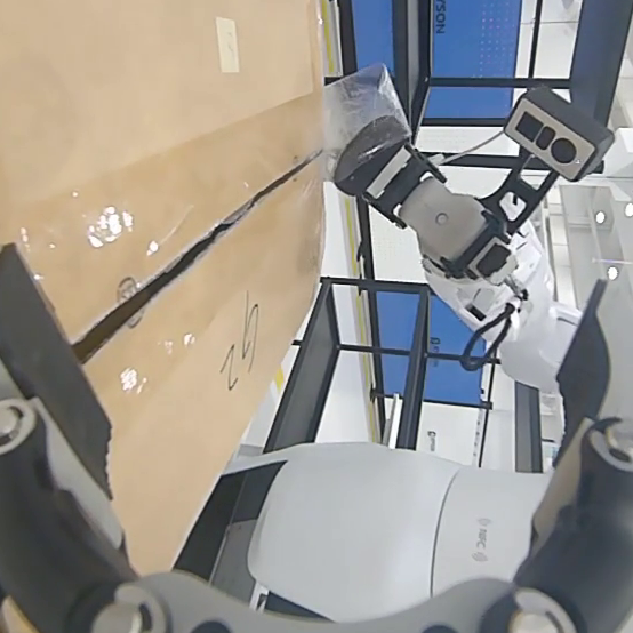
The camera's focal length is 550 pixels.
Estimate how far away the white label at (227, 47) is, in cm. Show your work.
Physical size ~ 2.1 cm
Opposite edges: (225, 18), (230, 72)
Size in pixels = sqrt((230 - 225)**2 + (72 - 18)**2) = 54 px
Depth = focal length * physical size / size in pixels = 550 * 2.1 / 54 = 21.4 cm
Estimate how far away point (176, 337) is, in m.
0.190
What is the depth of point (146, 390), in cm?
17.2
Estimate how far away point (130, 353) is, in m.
0.163
